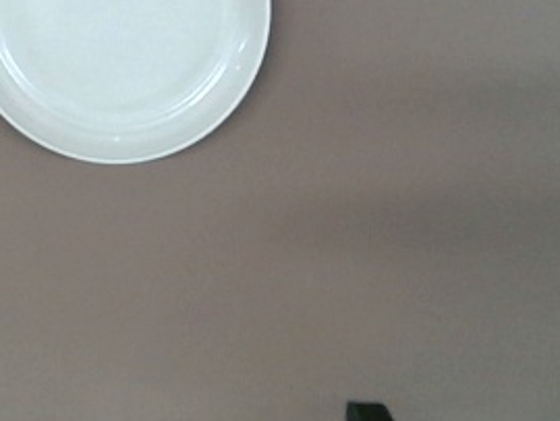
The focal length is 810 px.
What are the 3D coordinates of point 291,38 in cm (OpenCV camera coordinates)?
(0.7, -11.5, 53.2)

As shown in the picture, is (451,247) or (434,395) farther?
(434,395)

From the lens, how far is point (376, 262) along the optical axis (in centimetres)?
59.9

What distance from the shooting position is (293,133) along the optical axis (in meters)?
0.56

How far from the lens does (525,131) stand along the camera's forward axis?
577 millimetres

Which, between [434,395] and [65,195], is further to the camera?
[434,395]

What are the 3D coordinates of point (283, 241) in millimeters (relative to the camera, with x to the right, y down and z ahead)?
(1, 21, 585)

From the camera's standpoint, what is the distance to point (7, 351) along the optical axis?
0.59 metres

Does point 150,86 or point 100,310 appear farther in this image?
point 100,310

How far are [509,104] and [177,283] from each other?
0.26 metres

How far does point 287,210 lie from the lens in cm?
57.6

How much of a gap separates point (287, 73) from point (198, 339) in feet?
0.68

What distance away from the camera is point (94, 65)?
516 millimetres

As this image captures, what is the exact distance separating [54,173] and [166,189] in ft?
0.26

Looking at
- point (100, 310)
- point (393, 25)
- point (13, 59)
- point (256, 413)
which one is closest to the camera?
point (13, 59)

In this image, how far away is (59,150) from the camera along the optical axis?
518mm

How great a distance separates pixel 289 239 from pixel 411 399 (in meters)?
0.16

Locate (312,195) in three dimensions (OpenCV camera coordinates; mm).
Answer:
(21, -11, 574)

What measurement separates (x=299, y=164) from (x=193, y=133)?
82mm

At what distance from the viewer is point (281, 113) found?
1.803 ft

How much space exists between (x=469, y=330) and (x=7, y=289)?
1.121 ft

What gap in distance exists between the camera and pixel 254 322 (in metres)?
0.60

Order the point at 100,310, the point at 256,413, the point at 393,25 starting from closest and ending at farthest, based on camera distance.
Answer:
the point at 393,25 → the point at 100,310 → the point at 256,413
